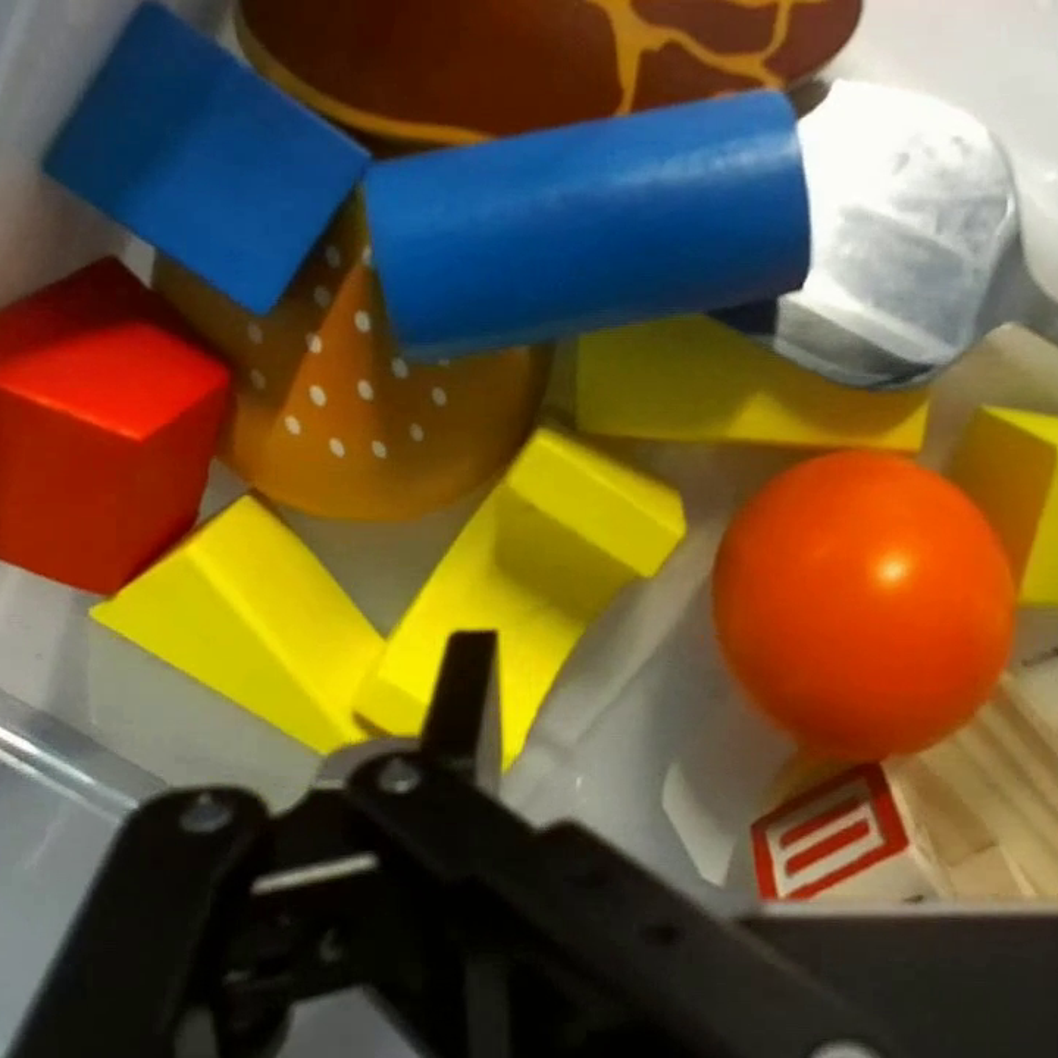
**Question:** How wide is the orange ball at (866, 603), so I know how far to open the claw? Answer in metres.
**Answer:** 0.048

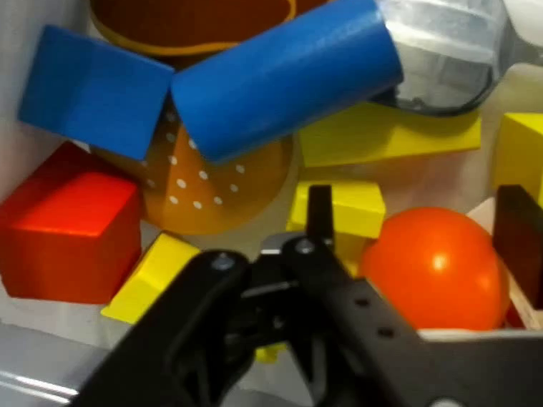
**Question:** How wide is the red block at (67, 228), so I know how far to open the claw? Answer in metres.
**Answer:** 0.052

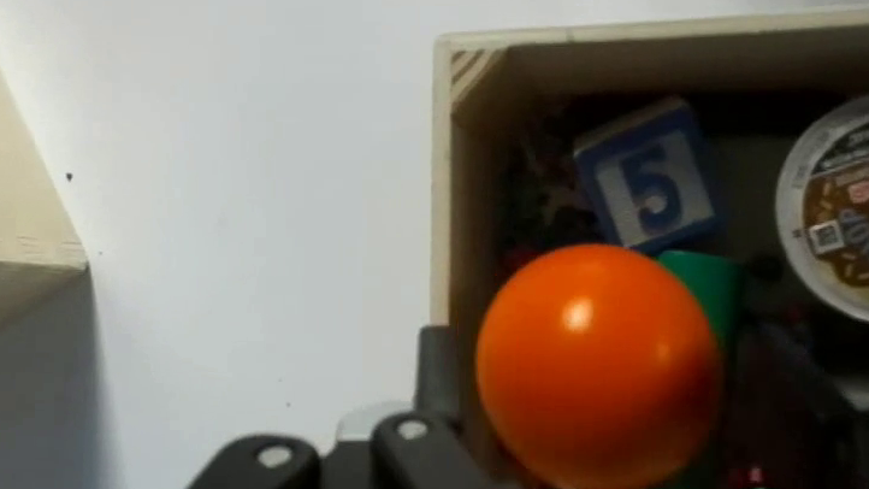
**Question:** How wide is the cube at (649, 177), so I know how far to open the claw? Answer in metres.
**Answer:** 0.029

